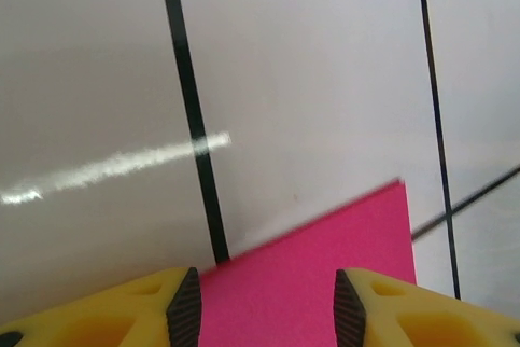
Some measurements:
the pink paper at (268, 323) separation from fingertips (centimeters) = 2.3
